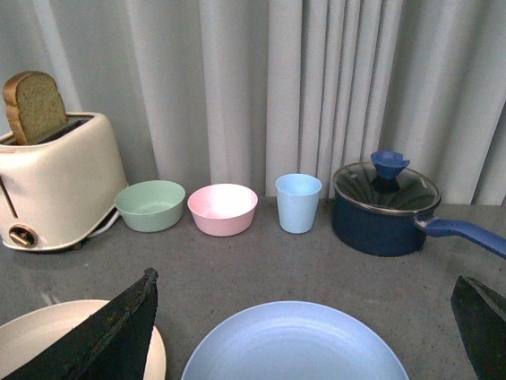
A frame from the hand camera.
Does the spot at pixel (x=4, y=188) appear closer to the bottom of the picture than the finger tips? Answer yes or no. no
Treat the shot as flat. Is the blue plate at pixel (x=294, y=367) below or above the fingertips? below
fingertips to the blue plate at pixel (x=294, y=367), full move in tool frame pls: 15 mm to the right, 270 mm down and 166 mm forward
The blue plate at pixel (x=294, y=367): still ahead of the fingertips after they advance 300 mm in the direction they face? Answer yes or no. no
